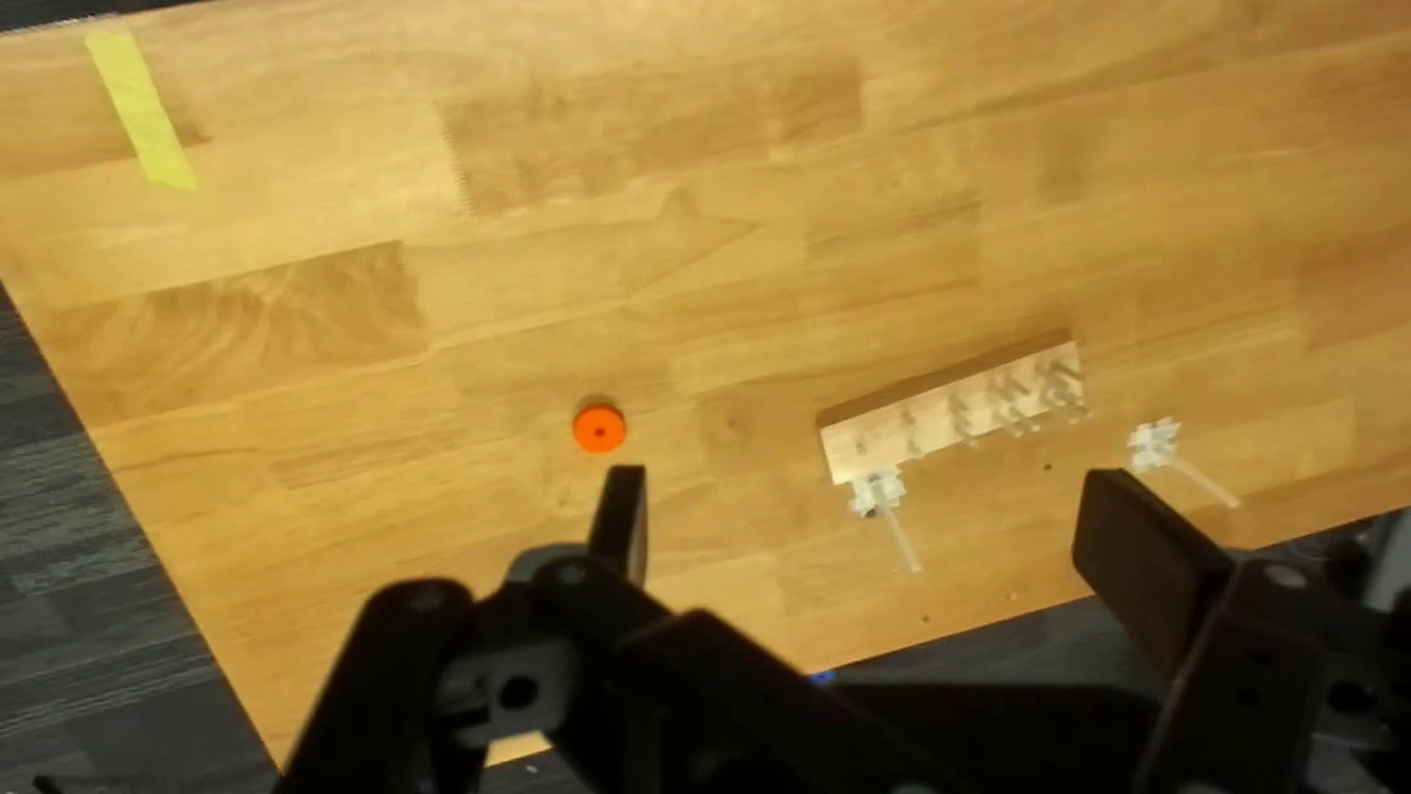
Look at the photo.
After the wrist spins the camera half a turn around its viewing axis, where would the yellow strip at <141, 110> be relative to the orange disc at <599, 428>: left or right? right
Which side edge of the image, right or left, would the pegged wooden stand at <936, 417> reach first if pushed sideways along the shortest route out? right
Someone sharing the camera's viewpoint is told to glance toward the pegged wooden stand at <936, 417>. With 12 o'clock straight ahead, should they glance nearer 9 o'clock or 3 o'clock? 3 o'clock
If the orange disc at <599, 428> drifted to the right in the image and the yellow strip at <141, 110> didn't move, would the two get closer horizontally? no
